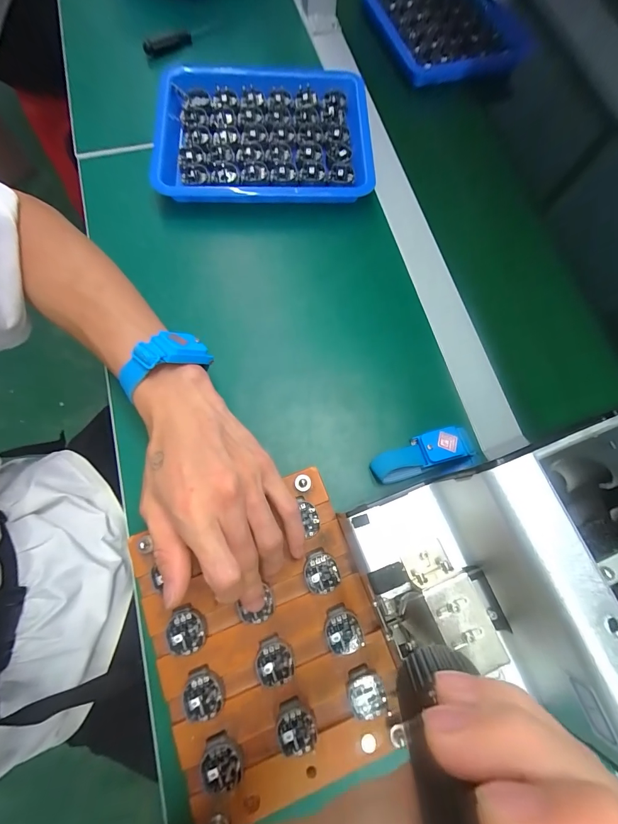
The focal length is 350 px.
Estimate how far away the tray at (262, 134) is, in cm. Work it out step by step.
Endpoints: (152, 140), (371, 140)
Real span ≈ 22.3 cm
Span in the image = 371 - 152 = 219 px
Depth = focal length · real span / span in the image = 350 · 22.3 / 219 = 35.6 cm
